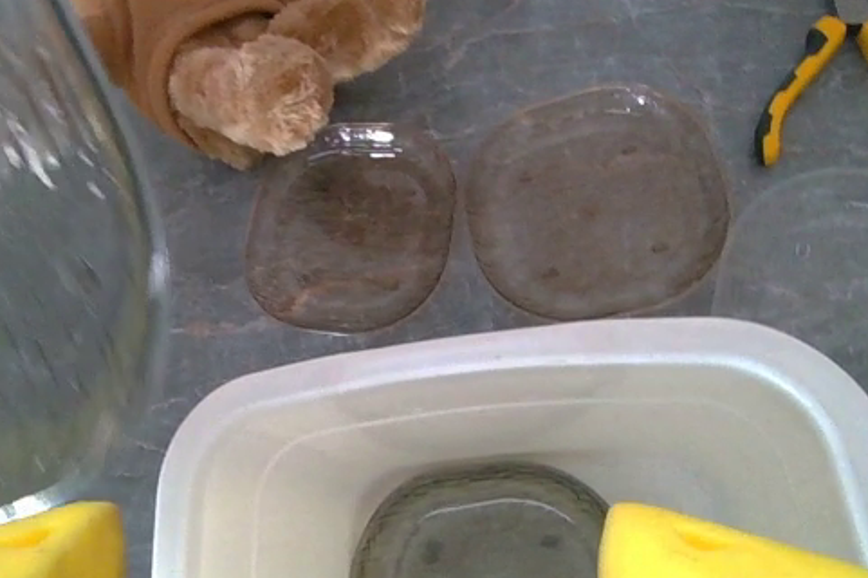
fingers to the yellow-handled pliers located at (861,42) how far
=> Close to 0.441 m.
